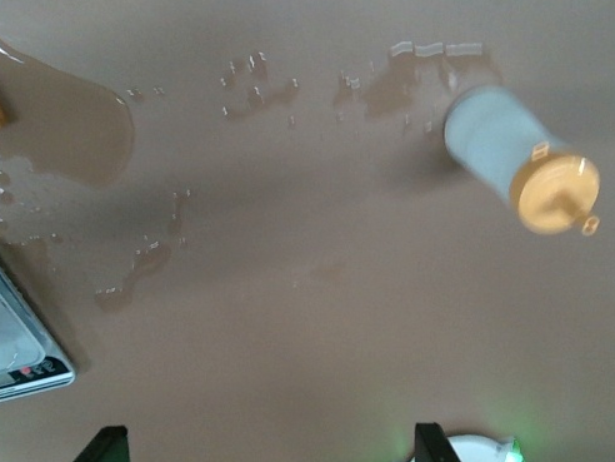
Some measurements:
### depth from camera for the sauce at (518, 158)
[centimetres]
33.6

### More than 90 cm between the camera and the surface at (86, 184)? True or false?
false

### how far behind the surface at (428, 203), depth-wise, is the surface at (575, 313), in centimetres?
7.9

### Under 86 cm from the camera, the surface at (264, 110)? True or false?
true

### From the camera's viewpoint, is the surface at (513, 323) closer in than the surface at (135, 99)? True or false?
false

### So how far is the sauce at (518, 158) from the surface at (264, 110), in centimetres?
22.4

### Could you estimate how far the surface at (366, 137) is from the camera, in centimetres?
46.3

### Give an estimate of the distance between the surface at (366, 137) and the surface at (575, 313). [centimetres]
34.8

